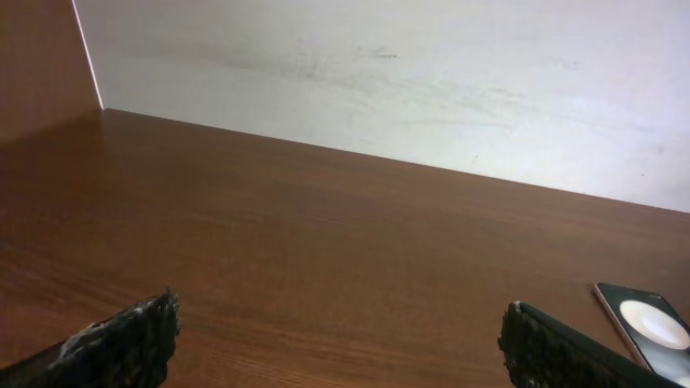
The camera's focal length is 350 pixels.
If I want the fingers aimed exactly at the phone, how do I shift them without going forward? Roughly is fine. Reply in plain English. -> It needs 30 centimeters right and 19 centimeters down.
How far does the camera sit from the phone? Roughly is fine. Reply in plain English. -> Around 34 centimeters.
